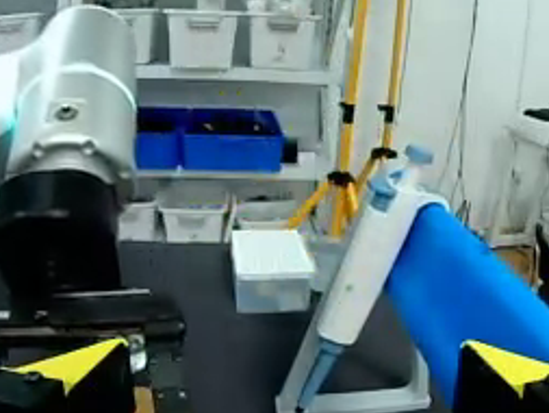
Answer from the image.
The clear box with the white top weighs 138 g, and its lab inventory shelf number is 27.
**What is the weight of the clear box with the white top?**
The clear box with the white top weighs 138 g.

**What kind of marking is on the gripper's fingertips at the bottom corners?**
Each black fingertip has a bright yellow patch on it.

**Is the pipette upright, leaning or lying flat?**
Leaning at an angle

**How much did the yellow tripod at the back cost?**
I can't tell the tripod's price from the photo.

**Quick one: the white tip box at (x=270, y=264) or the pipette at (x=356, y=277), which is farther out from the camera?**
The white tip box, I'd say.

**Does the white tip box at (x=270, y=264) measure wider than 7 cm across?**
Yes

